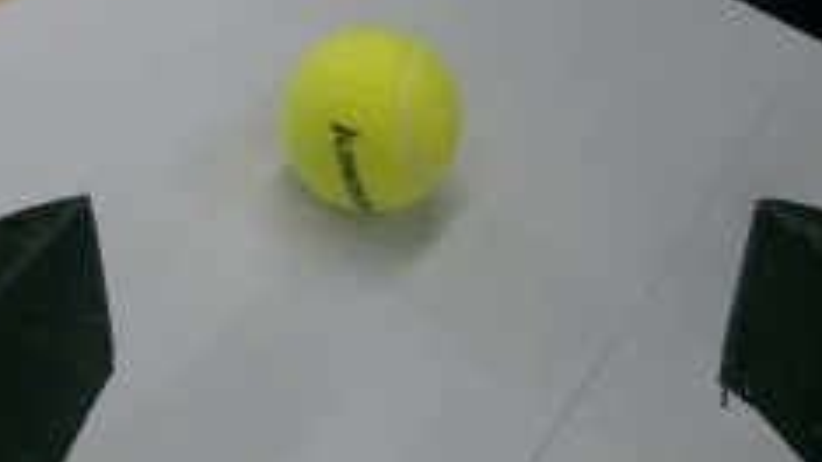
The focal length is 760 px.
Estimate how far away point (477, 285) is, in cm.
29.0
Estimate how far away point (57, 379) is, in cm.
8.7
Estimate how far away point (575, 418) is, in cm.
26.3
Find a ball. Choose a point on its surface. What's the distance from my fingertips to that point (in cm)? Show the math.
Where the fingertips would meet: at (403, 271), depth ≈ 10.8 cm
Ball: at (372, 117), depth ≈ 25.3 cm
Forward = object depth − fingertip depth = 25.3 − 10.8 = 14.5 cm
Right of the fingertips ≈ -0.4 cm
Down from the fingertips ≈ -5.8 cm
Distance = √(forward² + right² + down²) = √(14.5² + (-0.4)² + (-5.8)²) = 15.6 cm
